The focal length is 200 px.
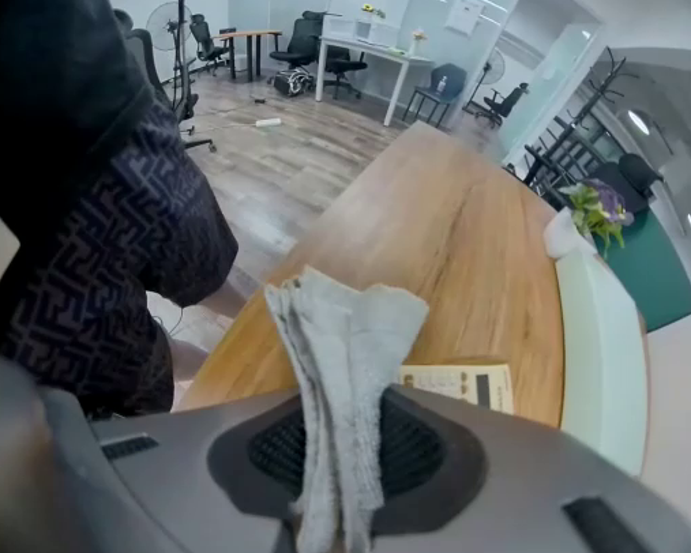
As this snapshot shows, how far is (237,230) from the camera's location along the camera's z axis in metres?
1.07

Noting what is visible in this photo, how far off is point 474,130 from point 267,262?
11.737ft

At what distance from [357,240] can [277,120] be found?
2.10 meters

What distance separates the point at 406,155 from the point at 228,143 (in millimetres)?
1782

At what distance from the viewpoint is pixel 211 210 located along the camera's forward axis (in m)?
0.27

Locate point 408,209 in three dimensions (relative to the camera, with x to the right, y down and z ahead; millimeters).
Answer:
(79, -85, 245)

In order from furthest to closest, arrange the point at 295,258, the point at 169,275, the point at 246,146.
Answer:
1. the point at 246,146
2. the point at 169,275
3. the point at 295,258

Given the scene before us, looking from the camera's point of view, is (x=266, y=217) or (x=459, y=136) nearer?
(x=266, y=217)

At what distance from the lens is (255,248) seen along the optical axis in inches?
40.88

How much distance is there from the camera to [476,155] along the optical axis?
1.165 feet

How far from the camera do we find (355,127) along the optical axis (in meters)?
1.74

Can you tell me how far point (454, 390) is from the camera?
144 mm

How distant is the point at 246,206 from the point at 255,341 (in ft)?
4.01

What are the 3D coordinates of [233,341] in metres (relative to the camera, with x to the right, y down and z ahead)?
(-0.090, 0.052, 0.151)

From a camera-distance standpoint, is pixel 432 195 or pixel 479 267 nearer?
pixel 479 267

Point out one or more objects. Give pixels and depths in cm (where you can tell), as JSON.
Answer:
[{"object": "cloth", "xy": [340, 379]}, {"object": "calculator", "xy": [462, 384], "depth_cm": 14.7}]

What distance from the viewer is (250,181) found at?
1.24 meters

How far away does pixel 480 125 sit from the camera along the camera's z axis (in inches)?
104.69
